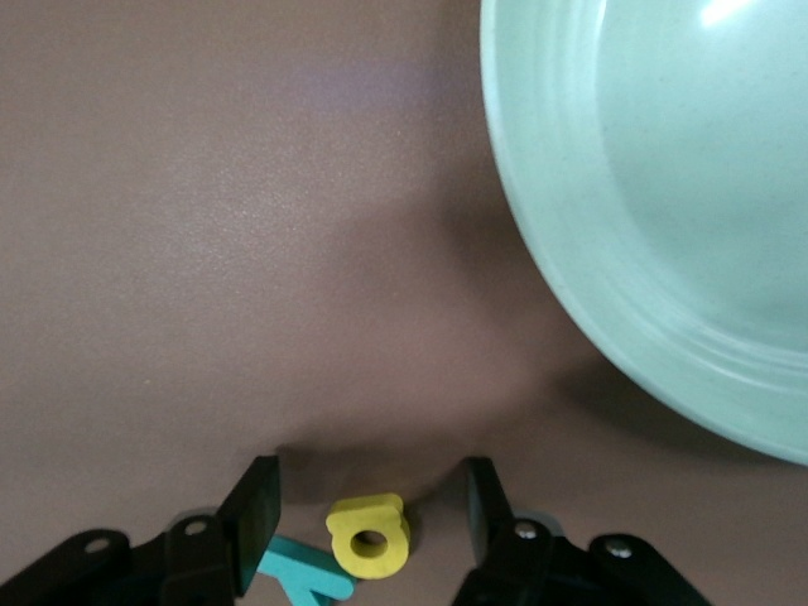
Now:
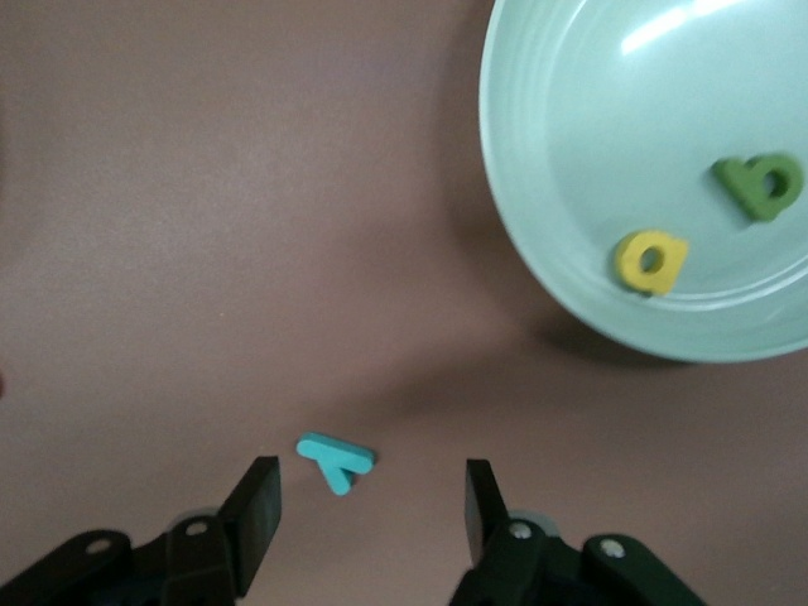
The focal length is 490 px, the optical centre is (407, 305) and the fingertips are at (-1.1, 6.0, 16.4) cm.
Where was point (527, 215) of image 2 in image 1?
[557, 210]
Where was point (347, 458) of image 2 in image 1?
[319, 576]
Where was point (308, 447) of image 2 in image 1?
[268, 561]
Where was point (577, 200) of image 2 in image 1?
[640, 196]
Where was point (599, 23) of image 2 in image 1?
out of view
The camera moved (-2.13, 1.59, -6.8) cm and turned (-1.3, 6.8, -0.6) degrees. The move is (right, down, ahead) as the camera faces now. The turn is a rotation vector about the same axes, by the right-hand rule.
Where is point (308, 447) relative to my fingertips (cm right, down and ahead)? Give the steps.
Match in image 1: (268, 561)
Lens distortion: small
Corrected for the turn = (268, 561) rotated by (1.3, -6.8, 0.6) degrees = (202, 556)
Shift in y = 556 - 447 = 109 px
Pixels from centre = 556 - 305 = 251 px
Depth = (focal length * move down - pixels from centre * move ahead) / shift = (490 * 1.59 - 251 * (-6.8)) / 109 = (779.1 - (-1706.8)) / 109 = 2485.9 / 109 = 22.8 cm
Right of the camera = (x - centre x) * depth / focal length = (308 - 407) * 22.8 / 490 = -4.6 cm
Down from the camera = (y - centre y) * depth / focal length = (447 - 305) * 22.8 / 490 = 6.6 cm
Offset = (right, down, depth) - fingertips = (-4.6, 6.6, 22.8) - (-1.1, 6.0, 16.4) = (-3.5, 0.6, 6.4) cm
Would closing now pinch that exact spot? no
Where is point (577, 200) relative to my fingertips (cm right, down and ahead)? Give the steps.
Match in image 1: (640, 196)
Lens distortion: small
Corrected for the turn = (640, 196) rotated by (1.3, -6.8, 0.6) degrees = (574, 192)
Shift in y = 192 - 200 = -8 px, too small to triangulate
Estimated depth ~ 19.9 cm
Right of the camera = (x - centre x) * depth / focal length = (577 - 407) * 19.9 / 490 = 6.9 cm
Down from the camera = (y - centre y) * depth / focal length = (200 - 305) * 19.9 / 490 = -4.3 cm
Offset = (right, down, depth) - fingertips = (6.9, -4.3, 19.9) - (-1.1, 6.0, 16.4) = (8.0, -10.3, 3.5) cm
Would closing now pinch that exact spot? no
